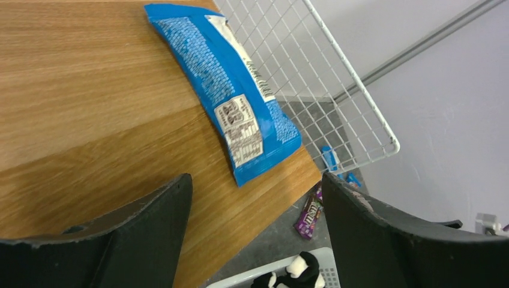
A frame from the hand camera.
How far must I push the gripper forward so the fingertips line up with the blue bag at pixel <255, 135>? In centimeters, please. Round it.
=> Approximately 3 cm.
